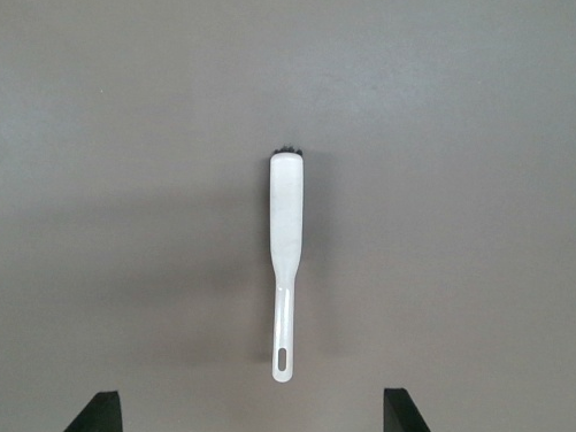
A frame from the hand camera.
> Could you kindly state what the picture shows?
The picture shows a white brush with dark bristles resting on a plain greyish-brown surface, with two dark gripper fingers at the lower edge.
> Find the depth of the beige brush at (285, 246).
54.6 cm
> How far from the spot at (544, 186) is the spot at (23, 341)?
74.4 cm
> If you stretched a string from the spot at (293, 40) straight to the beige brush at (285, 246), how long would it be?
24.6 cm
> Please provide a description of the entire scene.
A white brush with dark bristles at its tip and a hole at the end of its handle lies on a plain greyish-brown surface. Two dark gripper fingers are visible at the bottom edge of the view. Soft shadows fall across the otherwise empty surface.
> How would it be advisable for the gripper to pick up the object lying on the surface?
The gripper should close its fingers across the narrow sides of the object, keeping clear of the dark bristles at its tip.
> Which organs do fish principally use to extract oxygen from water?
Their gills.
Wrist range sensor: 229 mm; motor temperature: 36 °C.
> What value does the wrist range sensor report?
The wrist range sensor reports 229 mm.
